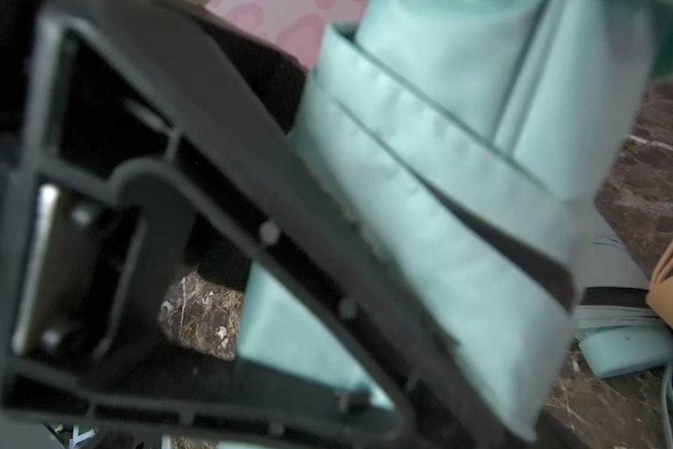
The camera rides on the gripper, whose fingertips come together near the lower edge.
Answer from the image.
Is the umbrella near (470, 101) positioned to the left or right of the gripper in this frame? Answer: right
